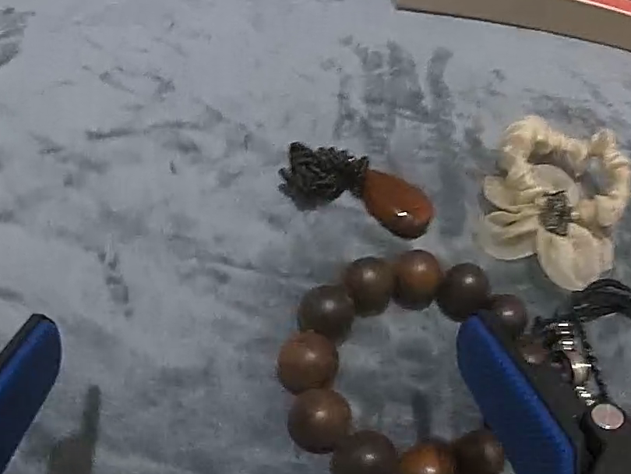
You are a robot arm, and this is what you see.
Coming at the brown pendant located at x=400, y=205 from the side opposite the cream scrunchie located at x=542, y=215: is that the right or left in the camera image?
Left.
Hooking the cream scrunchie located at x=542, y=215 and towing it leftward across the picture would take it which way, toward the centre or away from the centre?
Toward the centre.
